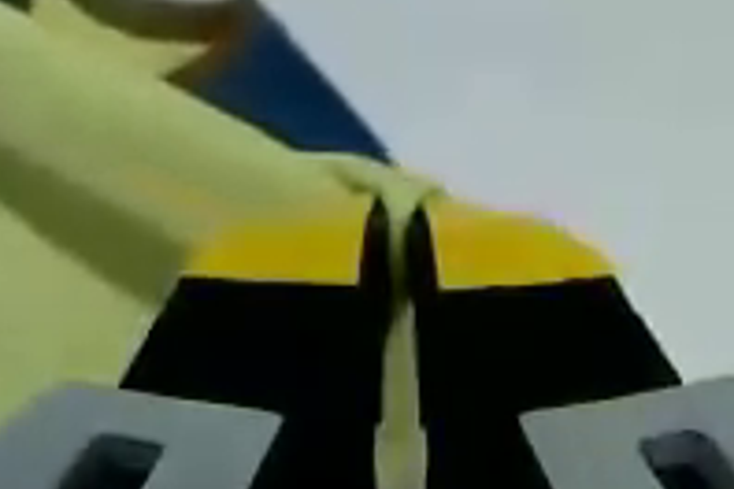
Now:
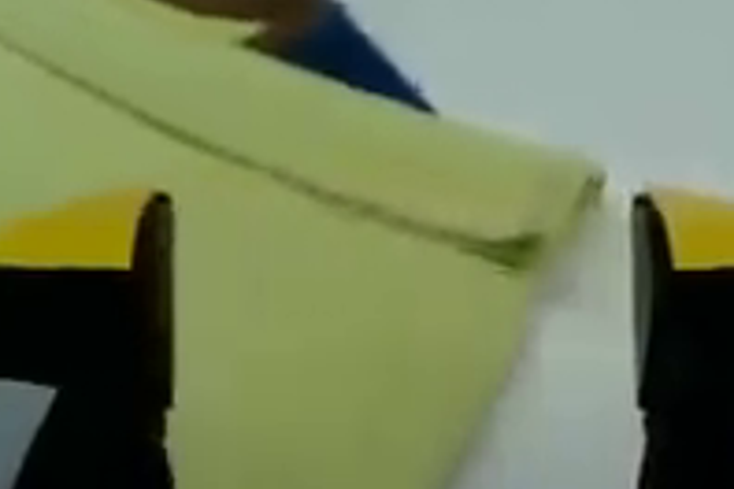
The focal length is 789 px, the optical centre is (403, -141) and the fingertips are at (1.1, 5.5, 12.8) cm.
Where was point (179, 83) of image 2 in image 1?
[80, 118]
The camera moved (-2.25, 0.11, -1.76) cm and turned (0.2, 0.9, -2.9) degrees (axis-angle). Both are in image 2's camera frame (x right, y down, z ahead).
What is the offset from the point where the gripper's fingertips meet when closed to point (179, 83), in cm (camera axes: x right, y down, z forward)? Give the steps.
In image 1: (80, 118)
Lens distortion: too large to triangulate
Estimated depth: about 24.9 cm
Right of the camera: about -7.5 cm
Down from the camera: about 7.5 cm
From the fingertips = (right, down, depth) - fingertips = (-7.5, 7.5, 24.9) - (1.1, 5.5, 12.8) = (-8.6, 2.0, 12.1) cm
Would closing now pinch that exact spot? no
